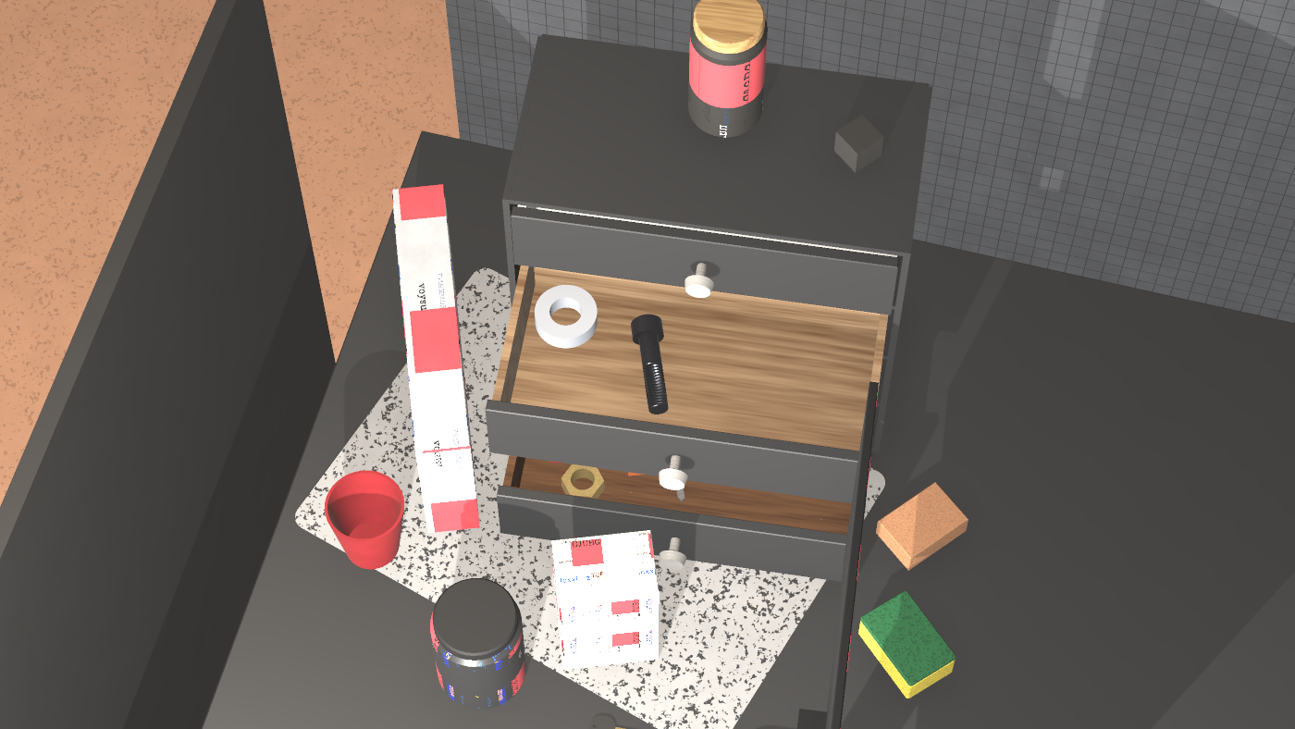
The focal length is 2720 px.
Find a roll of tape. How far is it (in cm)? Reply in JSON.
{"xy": [561, 301], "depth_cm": 268.5}
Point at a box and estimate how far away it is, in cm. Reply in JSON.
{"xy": [435, 359], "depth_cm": 269.1}
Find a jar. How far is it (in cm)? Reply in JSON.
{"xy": [727, 66], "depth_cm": 246.3}
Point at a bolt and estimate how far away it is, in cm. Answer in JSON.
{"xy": [651, 360], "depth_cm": 263.8}
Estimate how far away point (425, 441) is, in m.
2.65
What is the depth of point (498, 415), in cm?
254.9
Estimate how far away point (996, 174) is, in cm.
307.6
